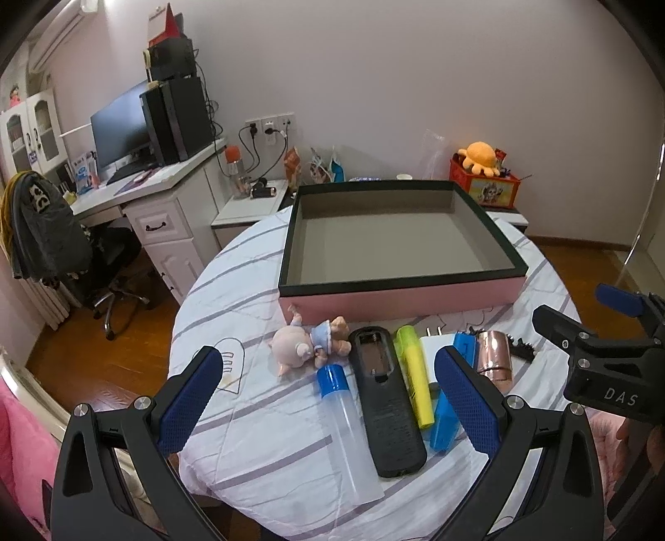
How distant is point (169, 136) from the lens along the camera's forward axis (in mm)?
796

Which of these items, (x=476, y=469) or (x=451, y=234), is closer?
(x=476, y=469)

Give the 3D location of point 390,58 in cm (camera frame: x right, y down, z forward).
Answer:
(28.8, -96.5, 81.9)

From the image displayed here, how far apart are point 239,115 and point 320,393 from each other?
4.246 ft

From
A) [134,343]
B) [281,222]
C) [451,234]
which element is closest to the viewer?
[451,234]

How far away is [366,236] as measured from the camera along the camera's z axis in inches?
14.98

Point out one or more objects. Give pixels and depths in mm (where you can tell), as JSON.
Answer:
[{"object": "pig doll", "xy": [306, 346], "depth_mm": 218}, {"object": "black remote", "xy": [386, 400], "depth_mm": 196}, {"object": "office chair", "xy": [116, 251], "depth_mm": 1048}, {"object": "yellow highlighter", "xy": [416, 374], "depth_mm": 202}, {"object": "white desk", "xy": [166, 216], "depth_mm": 818}, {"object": "blue-capped clear tube", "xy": [345, 420]}]

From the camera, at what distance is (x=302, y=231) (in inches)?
15.73

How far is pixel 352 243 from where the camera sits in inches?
14.57

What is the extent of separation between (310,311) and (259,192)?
1.005m

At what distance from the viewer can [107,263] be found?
3.226ft

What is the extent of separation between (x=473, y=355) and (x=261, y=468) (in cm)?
20.7

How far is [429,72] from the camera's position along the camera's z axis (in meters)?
0.835

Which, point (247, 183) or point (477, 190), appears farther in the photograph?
point (247, 183)

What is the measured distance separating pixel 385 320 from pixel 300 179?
1079mm

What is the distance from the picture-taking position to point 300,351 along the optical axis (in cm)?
21.7

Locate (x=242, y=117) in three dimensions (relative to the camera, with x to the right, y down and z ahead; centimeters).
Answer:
(-41.7, -77.4, 105.6)

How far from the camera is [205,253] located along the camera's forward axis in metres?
0.999
